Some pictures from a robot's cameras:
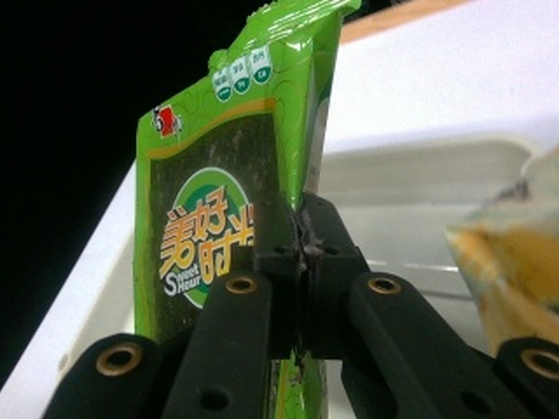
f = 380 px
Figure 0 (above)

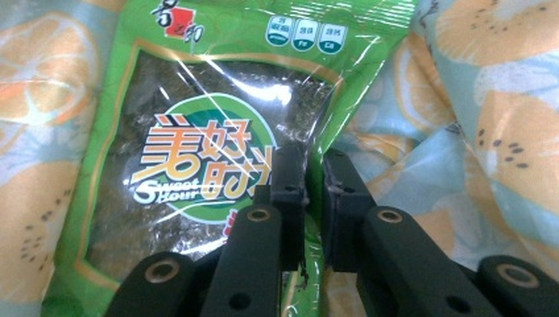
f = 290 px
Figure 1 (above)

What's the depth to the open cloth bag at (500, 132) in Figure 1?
70 millimetres
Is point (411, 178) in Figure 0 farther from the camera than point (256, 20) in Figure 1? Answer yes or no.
yes
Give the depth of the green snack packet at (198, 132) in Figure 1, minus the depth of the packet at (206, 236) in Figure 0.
-41 millimetres
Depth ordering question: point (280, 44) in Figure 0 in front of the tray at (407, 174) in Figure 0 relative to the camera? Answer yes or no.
yes
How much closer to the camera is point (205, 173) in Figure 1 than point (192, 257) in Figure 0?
47 millimetres
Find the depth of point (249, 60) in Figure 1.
99 millimetres
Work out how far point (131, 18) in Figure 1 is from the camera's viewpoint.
95 millimetres
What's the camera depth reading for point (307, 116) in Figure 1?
98 millimetres
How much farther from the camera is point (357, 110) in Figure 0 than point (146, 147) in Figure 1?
217 millimetres
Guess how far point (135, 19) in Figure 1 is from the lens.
95 millimetres
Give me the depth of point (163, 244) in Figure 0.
161 millimetres
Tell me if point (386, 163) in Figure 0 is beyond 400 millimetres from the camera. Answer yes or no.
no
